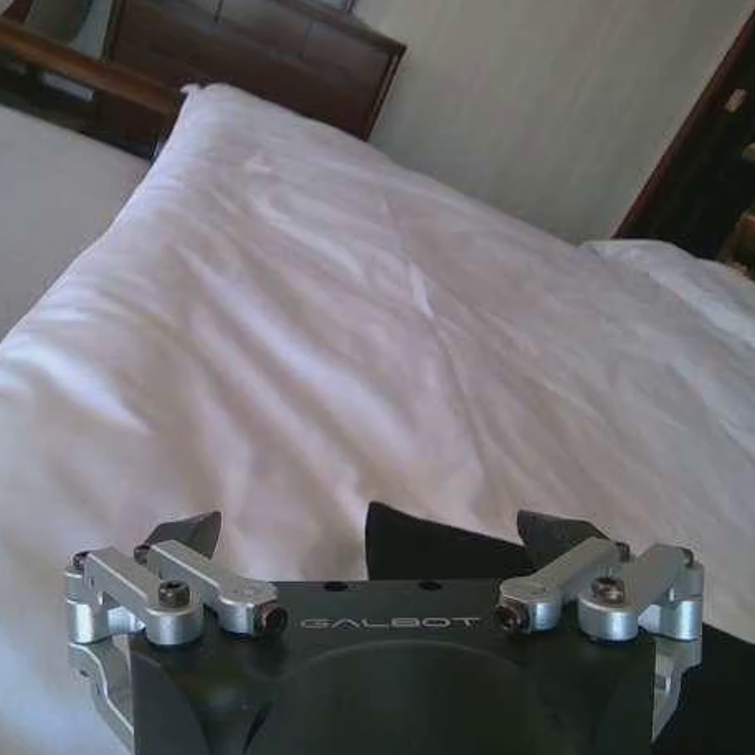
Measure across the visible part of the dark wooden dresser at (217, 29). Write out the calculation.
Actual size ≈ 114.0 cm
Opposite edges: (116, 0), (392, 79)
Size in the image = √((392 − 116)² + (79 − 0)²) = 287 px
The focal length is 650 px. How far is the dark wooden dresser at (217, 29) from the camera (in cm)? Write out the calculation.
Depth = focal length × actual size / size in the image = 650 × 114.0 / 287 = 258.2 cm
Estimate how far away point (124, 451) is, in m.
0.299
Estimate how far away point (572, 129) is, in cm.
333.9
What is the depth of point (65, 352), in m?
0.360
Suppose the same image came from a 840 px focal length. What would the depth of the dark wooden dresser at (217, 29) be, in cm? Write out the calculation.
Depth = focal length × actual size / size in the image = 840 × 114.0 / 287 = 333.7 cm
